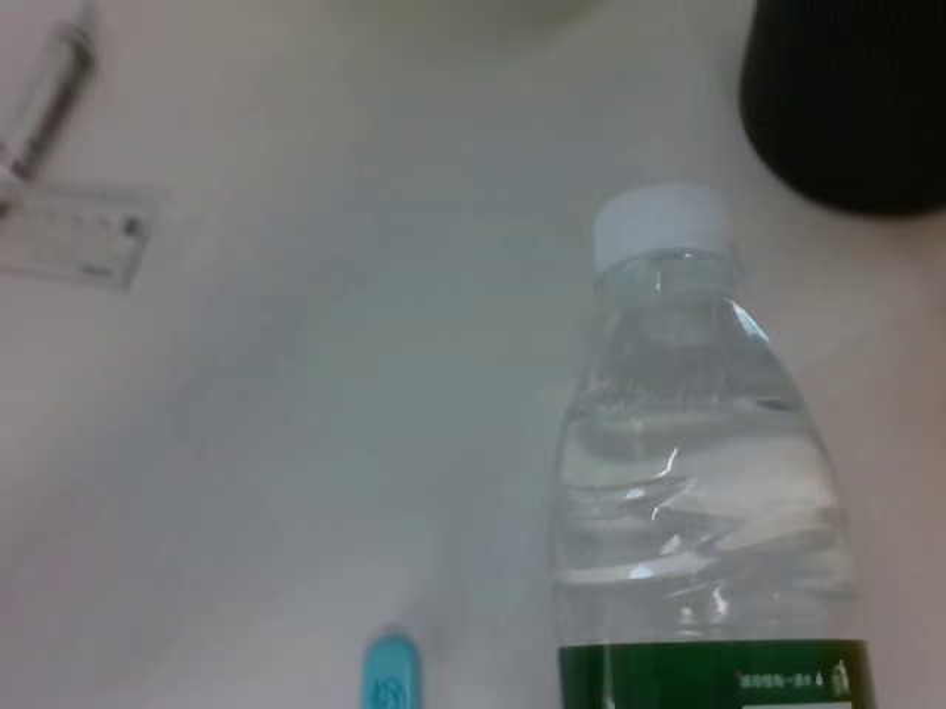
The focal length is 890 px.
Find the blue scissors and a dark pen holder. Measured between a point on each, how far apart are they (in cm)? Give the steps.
Blue scissors: pixel (390, 678), depth ≈ 22.7 cm
Dark pen holder: pixel (850, 96), depth ≈ 20.8 cm
Gap in the image plane ≈ 17.8 cm
Depth gap = 22.7 - 20.8 = 1.9 cm
Total distance = sqrt(gap in the image plane^2 + depth gap^2) = sqrt(17.8^2 + 1.9^2) = 17.9 cm
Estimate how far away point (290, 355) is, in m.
0.264
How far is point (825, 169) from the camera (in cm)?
23.7
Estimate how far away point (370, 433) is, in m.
0.254
